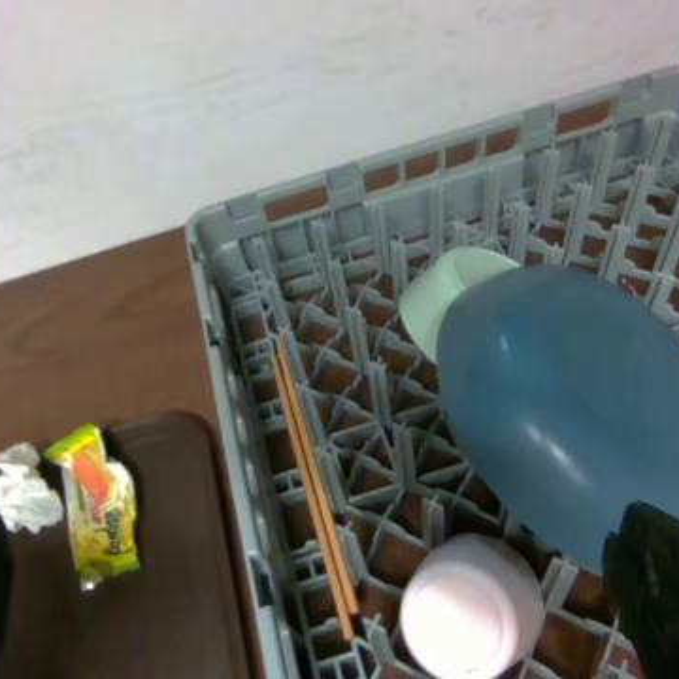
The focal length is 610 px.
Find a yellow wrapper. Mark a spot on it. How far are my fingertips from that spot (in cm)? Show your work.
Where the fingertips would meet: pixel (298, 560), depth ≈ 9.5 cm
Yellow wrapper: pixel (99, 481), depth ≈ 48.7 cm
Ahead = object depth − fingertip depth = 48.7 − 9.5 = 39.2 cm
Right of the fingertips ≈ -15.9 cm
Down from the fingertips ≈ 8.1 cm
Total distance = √(ahead² + right² + down²) = √(39.2² + (-15.9)² + 8.1²) = 43.1 cm
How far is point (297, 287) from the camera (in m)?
0.58
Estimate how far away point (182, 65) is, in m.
0.57
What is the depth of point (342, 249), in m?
0.59
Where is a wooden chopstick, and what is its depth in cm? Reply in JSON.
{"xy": [298, 436], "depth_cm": 46.8}
